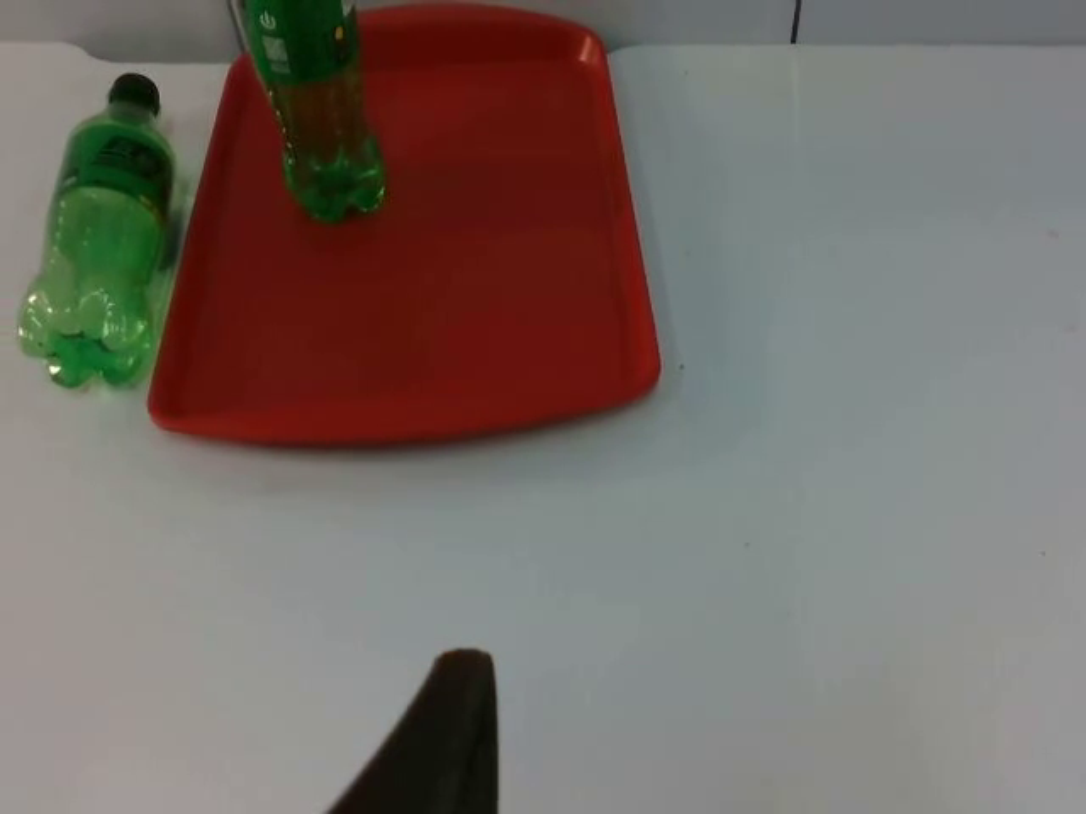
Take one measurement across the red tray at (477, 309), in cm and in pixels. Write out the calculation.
Physical span ≈ 25.5 cm
Opposite edges: (186, 256), (628, 193)
Apparent span = sqrt((628 - 186)^2 + (256 - 193)^2) = 446 px
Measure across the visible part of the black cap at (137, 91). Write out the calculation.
Physical span ≈ 2.8 cm
Opposite edges: (113, 84), (158, 98)
Apparent span = sqrt((158 - 113)^2 + (98 - 84)^2) = 47 px
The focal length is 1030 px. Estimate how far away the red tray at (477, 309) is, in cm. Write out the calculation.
Depth = focal length * physical span / apparent span = 1030 * 25.5 / 446 = 58.9 cm
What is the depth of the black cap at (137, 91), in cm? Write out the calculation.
Depth = focal length * physical span / apparent span = 1030 * 2.8 / 47 = 61.4 cm
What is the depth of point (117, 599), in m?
0.455
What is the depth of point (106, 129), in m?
0.587
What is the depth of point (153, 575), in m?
0.461
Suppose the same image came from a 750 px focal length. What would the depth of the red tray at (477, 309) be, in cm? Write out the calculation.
Depth = focal length * physical span / apparent span = 750 * 25.5 / 446 = 42.9 cm
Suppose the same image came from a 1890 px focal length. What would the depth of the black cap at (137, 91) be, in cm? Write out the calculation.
Depth = focal length * physical span / apparent span = 1890 * 2.8 / 47 = 112.6 cm
